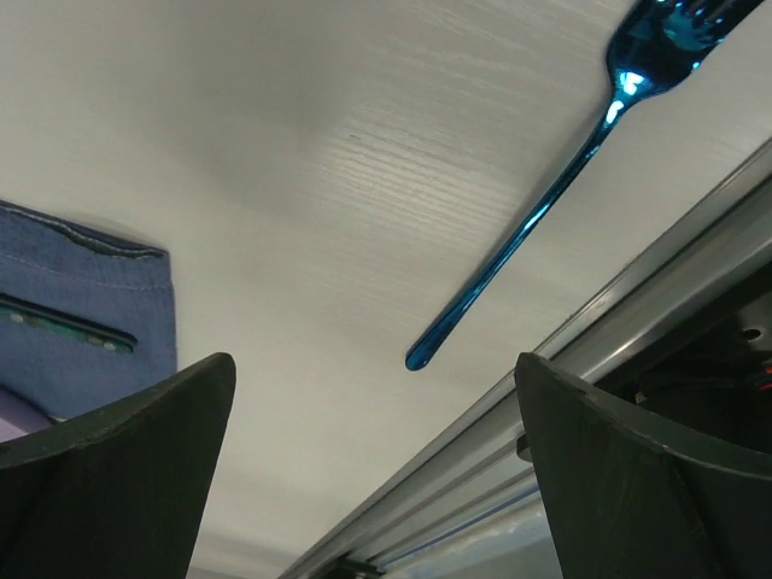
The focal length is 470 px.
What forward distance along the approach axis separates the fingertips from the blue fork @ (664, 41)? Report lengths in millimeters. It's 43 mm.
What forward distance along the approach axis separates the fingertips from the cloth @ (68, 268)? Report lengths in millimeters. It's 62 mm.
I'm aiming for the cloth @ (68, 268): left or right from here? Hmm, left.
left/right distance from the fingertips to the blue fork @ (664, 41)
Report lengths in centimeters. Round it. Just about 7 cm right.
